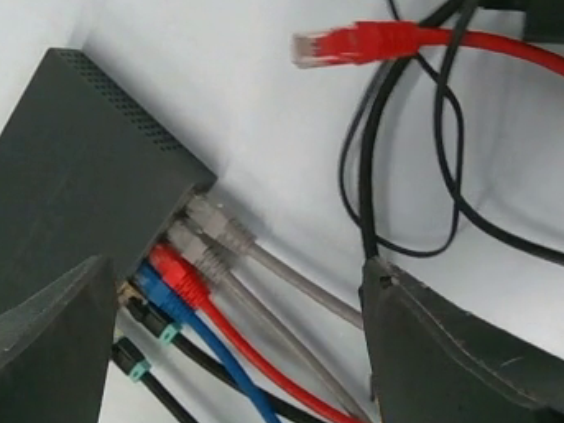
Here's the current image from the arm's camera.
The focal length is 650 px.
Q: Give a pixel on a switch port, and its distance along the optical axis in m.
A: (175, 227), 0.300 metres
